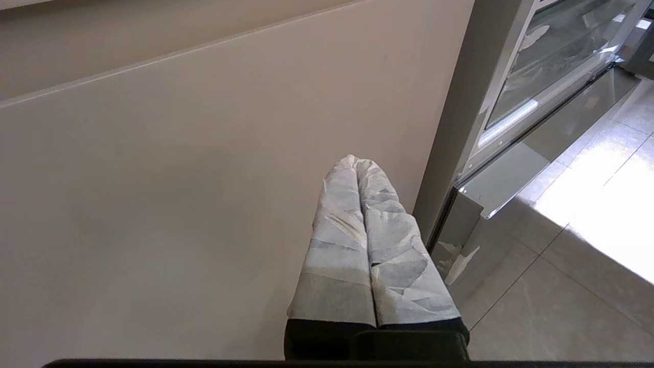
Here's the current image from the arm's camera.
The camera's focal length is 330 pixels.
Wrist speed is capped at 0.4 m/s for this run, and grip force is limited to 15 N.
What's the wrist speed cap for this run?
0.4 m/s

Which is nearer to the camera, would you say: point (128,197) or point (336,142)?
Point (128,197).

How far is the beige cabinet panel seen at (179,179) from me, looking through this camera? Answer in cm. Round it.
21 cm.

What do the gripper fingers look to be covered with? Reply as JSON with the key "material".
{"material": "wrinkled light-grey tape or fabric"}

distance point (336,142) and the beige cabinet panel seen at (179,179)
Answer in cm. Round it.
14 cm.

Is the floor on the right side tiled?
Yes, it's tiled.

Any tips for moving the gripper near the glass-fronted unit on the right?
Approach slowly and keep the fingers clear of the glass and its frame so nothing gets knocked or scratched.

